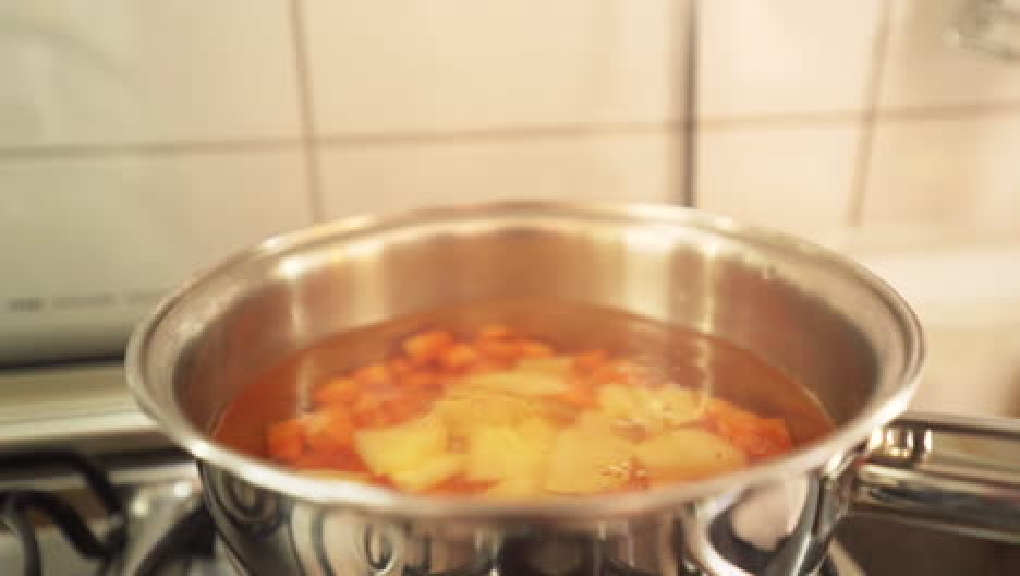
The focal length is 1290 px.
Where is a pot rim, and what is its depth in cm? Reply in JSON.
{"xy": [530, 509], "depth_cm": 32.0}
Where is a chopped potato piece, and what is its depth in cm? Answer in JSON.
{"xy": [687, 454], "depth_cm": 41.9}
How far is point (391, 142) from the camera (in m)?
0.571
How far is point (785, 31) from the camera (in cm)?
56.7
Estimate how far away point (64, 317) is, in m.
0.569
